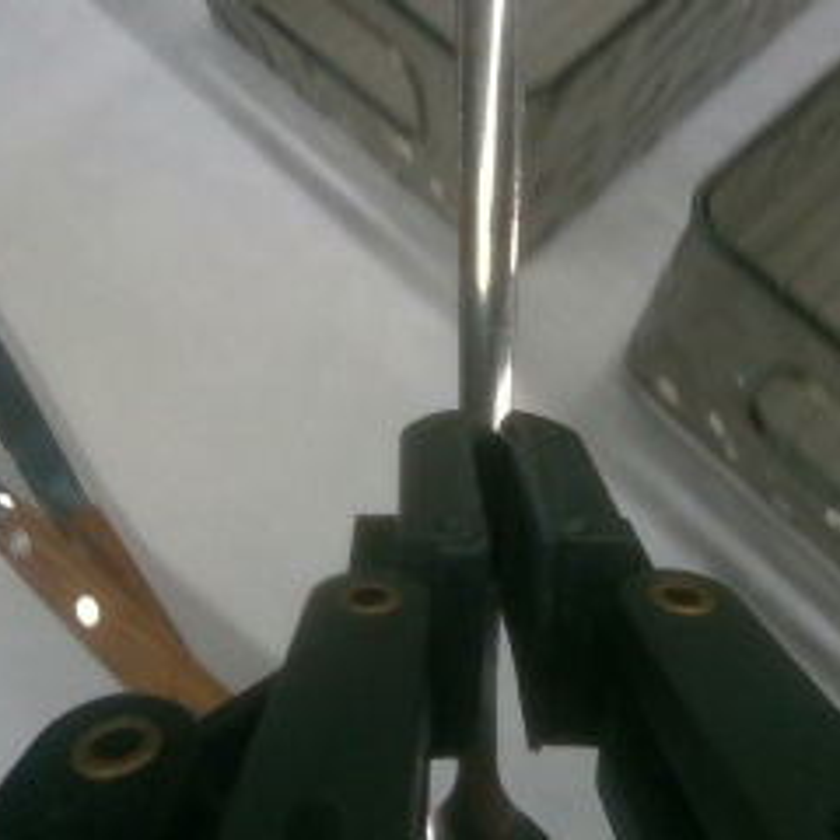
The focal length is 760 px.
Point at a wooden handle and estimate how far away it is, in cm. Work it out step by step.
Position in the image: (124, 631)
Edges: (82, 642), (129, 595)
Size in pixels = √((129 - 82)² + (642 - 595)²) = 66 px
Actual size ≈ 1.5 cm
Depth = focal length · actual size / size in pixels = 760 · 1.5 / 66 = 17.3 cm
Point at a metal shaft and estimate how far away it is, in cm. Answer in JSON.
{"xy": [491, 96], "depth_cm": 8.4}
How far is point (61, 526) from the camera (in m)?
0.204
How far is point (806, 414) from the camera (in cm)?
15.8
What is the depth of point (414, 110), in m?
0.198
